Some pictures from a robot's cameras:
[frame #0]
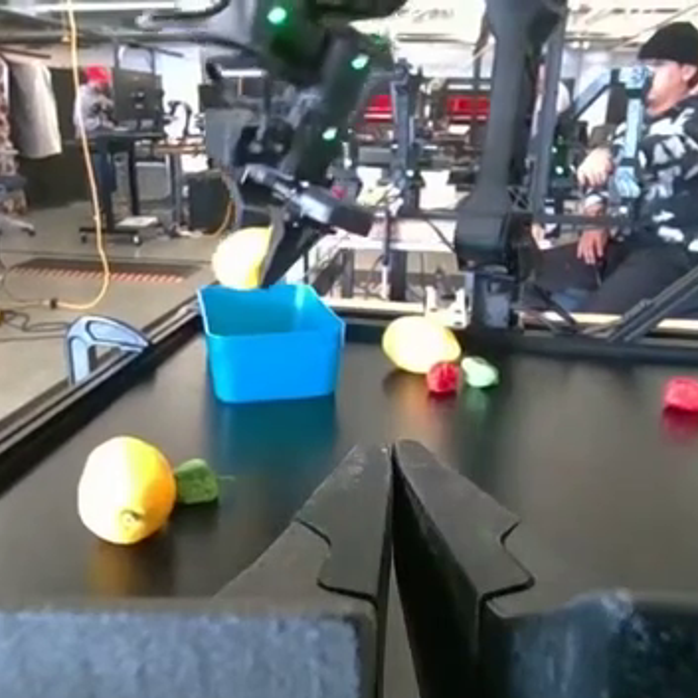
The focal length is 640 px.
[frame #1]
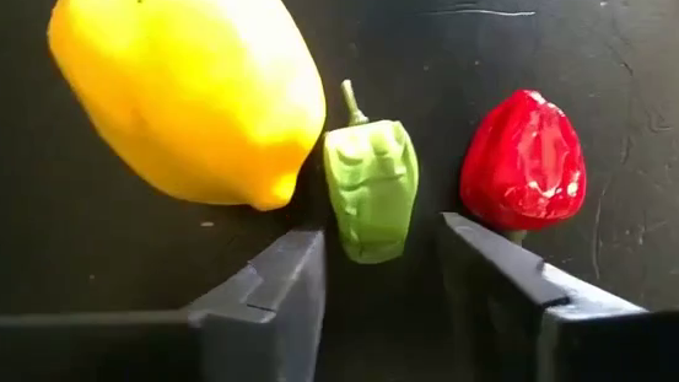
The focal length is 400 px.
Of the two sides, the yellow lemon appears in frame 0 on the left.
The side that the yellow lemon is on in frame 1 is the left.
